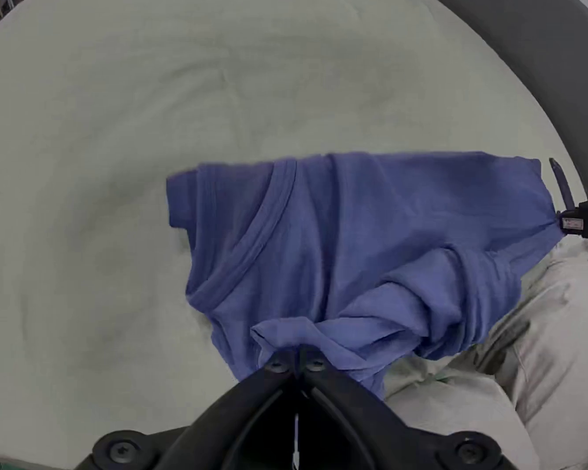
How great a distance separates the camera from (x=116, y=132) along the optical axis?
0.174 metres

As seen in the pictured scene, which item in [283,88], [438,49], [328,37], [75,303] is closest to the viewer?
[75,303]

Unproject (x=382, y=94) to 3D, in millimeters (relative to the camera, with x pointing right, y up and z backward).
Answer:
(108, 171, -263)

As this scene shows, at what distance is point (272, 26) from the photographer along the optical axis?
271 mm

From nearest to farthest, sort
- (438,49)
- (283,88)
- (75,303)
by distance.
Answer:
1. (75,303)
2. (283,88)
3. (438,49)

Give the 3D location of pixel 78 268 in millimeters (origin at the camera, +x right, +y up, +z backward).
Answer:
(-155, -24, -136)

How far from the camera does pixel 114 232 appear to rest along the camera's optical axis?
150mm

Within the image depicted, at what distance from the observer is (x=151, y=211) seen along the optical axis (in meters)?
0.161

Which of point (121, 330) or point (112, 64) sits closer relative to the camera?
point (121, 330)

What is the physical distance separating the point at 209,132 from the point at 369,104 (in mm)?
176

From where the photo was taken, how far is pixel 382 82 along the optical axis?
27.3cm

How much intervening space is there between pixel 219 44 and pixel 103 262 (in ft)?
0.882

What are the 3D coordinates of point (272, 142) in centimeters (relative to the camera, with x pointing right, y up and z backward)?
(-1.8, 7.8, -20.2)

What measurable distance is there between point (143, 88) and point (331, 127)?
194 mm

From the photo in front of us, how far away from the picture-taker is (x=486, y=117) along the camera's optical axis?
323mm

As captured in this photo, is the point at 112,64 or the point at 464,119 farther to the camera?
the point at 464,119

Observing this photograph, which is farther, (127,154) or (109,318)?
(127,154)

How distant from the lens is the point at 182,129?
0.188m

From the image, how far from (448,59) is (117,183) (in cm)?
60.6

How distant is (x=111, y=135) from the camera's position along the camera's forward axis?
172mm

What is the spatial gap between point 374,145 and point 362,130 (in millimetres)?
19

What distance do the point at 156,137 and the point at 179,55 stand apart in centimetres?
13.0

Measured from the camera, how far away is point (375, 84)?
0.267 meters
